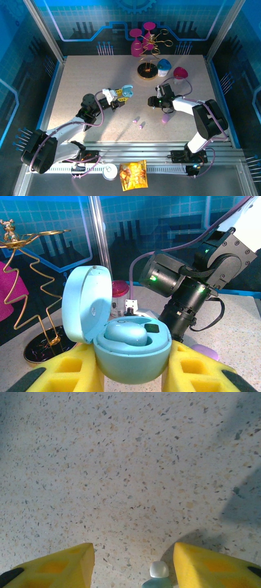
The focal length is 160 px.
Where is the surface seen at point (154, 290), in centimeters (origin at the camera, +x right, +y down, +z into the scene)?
(4.2, -0.6, 28.1)

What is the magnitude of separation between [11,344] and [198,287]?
0.56 m

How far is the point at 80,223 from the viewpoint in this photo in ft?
2.37

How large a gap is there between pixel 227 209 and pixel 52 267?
68.7cm

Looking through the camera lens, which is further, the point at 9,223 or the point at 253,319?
the point at 253,319

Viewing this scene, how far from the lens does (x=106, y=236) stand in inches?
32.52

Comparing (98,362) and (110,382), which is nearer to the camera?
(98,362)

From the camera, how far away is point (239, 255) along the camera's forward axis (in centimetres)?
23.3

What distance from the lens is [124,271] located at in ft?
2.86

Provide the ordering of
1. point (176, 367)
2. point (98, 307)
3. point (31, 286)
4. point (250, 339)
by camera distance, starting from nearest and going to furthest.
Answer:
point (176, 367), point (98, 307), point (250, 339), point (31, 286)

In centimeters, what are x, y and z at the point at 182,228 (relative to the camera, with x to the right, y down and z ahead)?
(21.5, -26.6, 64.7)

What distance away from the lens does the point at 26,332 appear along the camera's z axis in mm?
541

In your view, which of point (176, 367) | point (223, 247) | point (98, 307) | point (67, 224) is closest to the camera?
point (176, 367)

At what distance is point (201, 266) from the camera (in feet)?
0.88

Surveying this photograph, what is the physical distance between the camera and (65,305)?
0.212 ft

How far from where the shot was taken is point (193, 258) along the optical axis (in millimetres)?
679

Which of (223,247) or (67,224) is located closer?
(223,247)

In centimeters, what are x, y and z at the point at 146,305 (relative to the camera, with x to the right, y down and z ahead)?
(6.2, 4.5, 60.9)

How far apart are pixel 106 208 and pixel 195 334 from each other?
2.231 ft

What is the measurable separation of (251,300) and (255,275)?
0.371 feet

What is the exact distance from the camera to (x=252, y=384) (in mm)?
299

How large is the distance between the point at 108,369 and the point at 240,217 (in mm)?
265

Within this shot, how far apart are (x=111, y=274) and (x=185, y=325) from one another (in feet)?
2.23
